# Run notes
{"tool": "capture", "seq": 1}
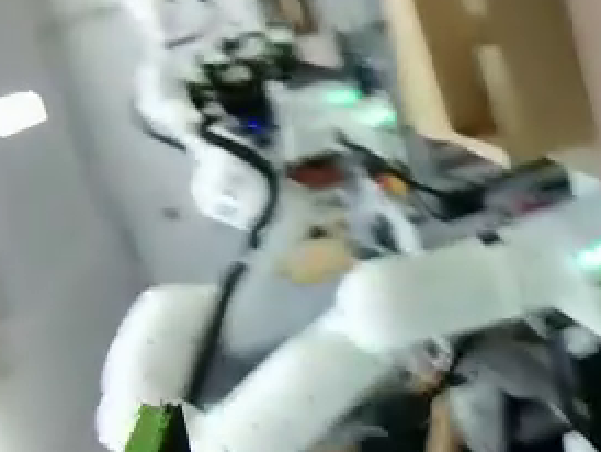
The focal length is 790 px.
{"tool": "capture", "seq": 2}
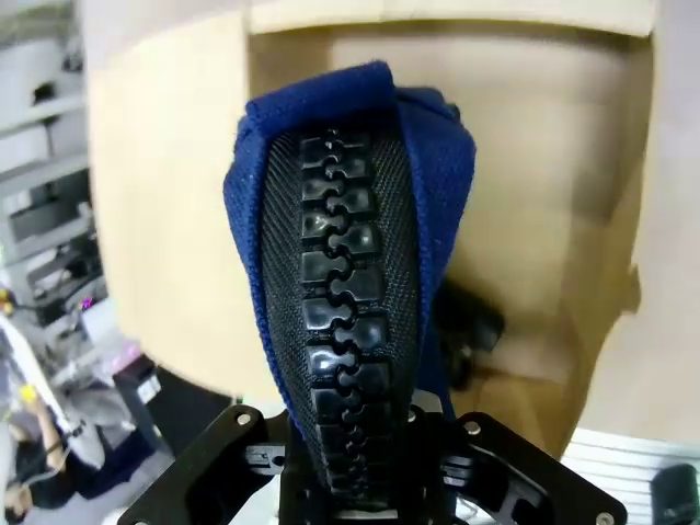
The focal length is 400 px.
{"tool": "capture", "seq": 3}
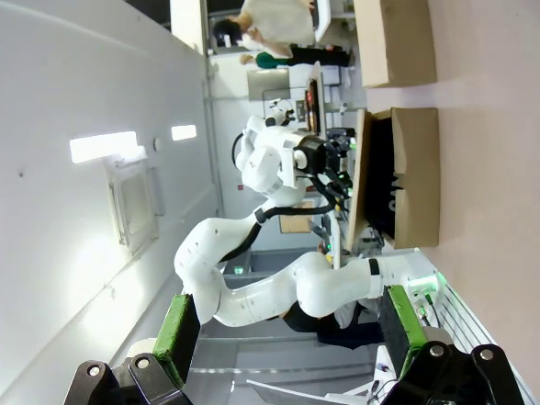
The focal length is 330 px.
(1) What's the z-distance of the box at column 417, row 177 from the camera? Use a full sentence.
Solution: The distance from the camera to the box at column 417, row 177 is 1.7 feet.
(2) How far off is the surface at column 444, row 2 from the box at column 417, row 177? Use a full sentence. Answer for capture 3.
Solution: The vector from the box at column 417, row 177 to the surface at column 444, row 2 has a length of 0.9 feet.
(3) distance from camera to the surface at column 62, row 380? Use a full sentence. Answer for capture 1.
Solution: The depth of the surface at column 62, row 380 is 13.1 feet.
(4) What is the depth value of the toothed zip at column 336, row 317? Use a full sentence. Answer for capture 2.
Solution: Measured from the camera, the toothed zip at column 336, row 317 is 0.2 feet away.
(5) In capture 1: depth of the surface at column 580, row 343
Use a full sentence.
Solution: The camera sees the surface at column 580, row 343 at a depth of 7.7 feet.
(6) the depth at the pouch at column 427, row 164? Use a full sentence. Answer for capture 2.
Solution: The camera is separated from the pouch at column 427, row 164 by 0.2 feet.
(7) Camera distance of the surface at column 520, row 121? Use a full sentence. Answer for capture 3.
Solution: Along the camera's viewing axis, the surface at column 520, row 121 is 0.9 feet out.
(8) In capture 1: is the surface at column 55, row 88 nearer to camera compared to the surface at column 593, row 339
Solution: no
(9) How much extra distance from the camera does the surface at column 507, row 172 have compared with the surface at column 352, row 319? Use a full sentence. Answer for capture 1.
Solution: The front-to-back separation from the surface at column 352, row 319 back to the surface at column 507, row 172 is 5.9 feet.
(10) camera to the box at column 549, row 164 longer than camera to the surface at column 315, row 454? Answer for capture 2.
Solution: yes
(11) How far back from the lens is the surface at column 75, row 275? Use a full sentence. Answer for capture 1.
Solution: The estimated depth of the surface at column 75, row 275 from the camera is 15.9 feet.
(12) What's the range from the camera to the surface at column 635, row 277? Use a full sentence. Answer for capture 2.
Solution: The depth of the surface at column 635, row 277 is 0.5 feet.
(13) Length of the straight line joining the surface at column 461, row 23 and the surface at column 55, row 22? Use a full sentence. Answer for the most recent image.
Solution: The 3D distance between the surface at column 461, row 23 and the surface at column 55, row 22 comes to 8.2 feet.
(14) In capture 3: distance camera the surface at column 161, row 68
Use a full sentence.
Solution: The estimated depth of the surface at column 161, row 68 from the camera is 12.6 feet.
